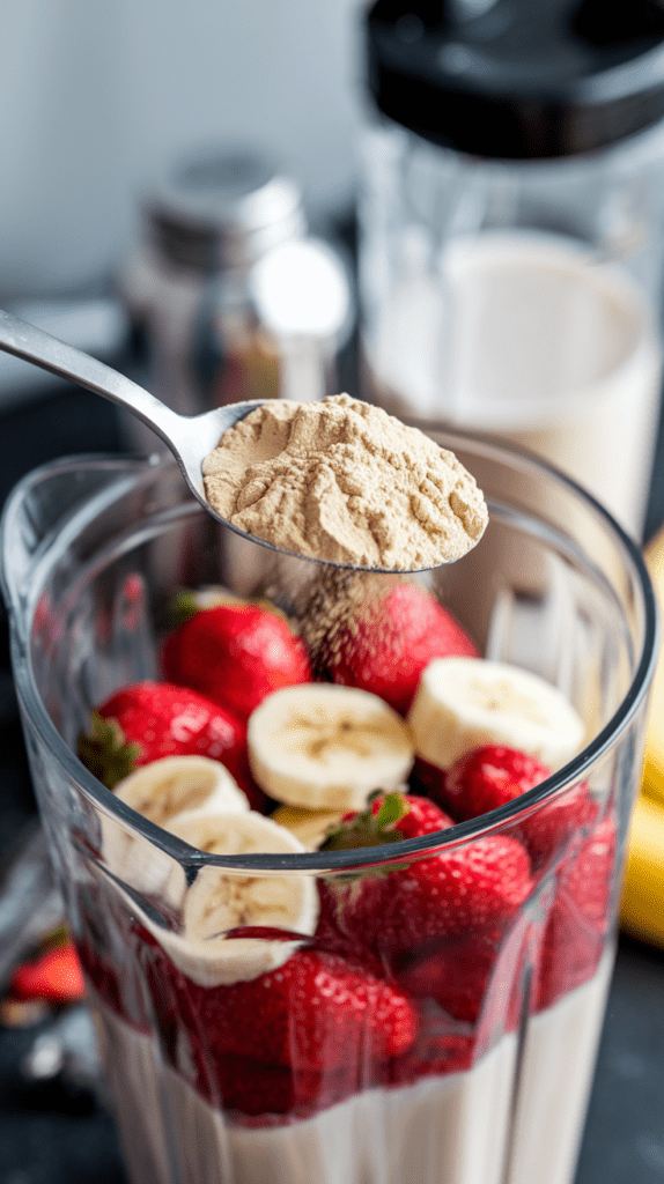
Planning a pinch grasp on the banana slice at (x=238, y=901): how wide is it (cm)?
3.1 centimeters
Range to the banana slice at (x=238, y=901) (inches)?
13.4 inches
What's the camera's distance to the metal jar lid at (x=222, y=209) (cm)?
53.3 centimeters
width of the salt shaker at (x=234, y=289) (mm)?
64 millimeters
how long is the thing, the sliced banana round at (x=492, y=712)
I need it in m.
0.034 meters
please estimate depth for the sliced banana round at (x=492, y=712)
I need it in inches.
15.2 inches
